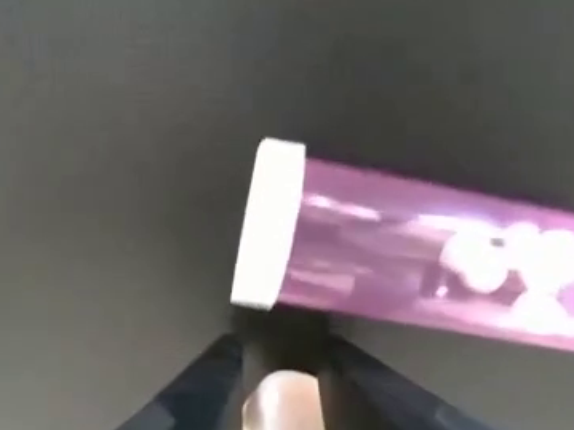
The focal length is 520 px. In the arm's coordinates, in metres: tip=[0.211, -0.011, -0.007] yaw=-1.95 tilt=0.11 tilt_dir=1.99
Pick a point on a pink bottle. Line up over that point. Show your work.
Pink bottle: at (378, 245)
Spot straight below the gripper: (279, 365)
Error right in the picture ≈ 0.014 m
Error up in the picture ≈ 0.033 m
Picture right, in the arm's axes = (cos(yaw), sin(yaw)) = (cos(-1.95), sin(-1.95)) = (-0.370, -0.929)
Picture up, in the arm's axes = (-sin(yaw), cos(yaw)) = (0.929, -0.370)
Move = error right * picture right + error up * picture up = 0.014 * (-0.370, -0.929) + 0.033 * (0.929, -0.370) = (0.025, -0.025) m
Target = tip + move = (0.211, -0.011) + (0.025, -0.025) = (0.236, -0.036) m
Distance to move = sqrt(0.025^2 + (-0.025)^2) = 0.035 m
Lined up to begin with (within 0.02 m)? 0.035 >= 0.02, so no
